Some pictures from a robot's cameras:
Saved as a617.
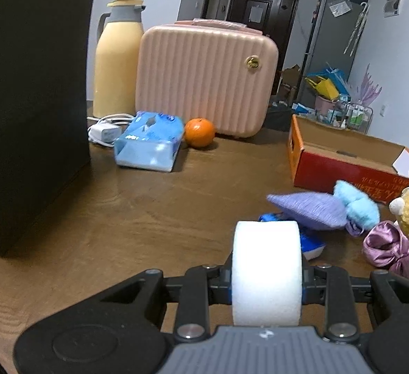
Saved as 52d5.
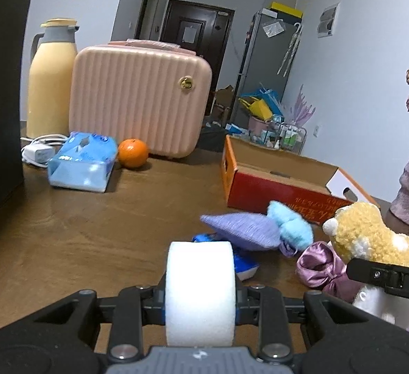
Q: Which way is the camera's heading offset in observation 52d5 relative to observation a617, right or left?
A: right
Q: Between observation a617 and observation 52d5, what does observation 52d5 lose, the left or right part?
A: left
